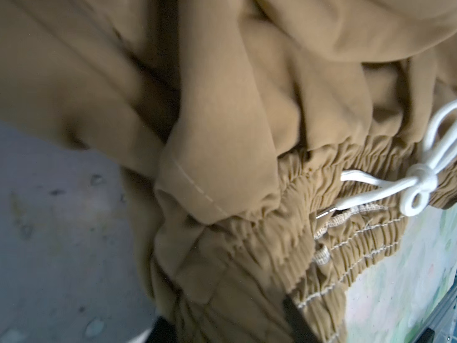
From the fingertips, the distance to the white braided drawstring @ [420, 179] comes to 6 inches.
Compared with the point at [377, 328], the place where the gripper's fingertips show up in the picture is higher.
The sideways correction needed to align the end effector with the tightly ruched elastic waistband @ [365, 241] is 4 inches to the right.
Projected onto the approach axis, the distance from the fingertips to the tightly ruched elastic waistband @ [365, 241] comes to 2 inches.
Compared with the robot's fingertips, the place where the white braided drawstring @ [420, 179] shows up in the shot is higher.
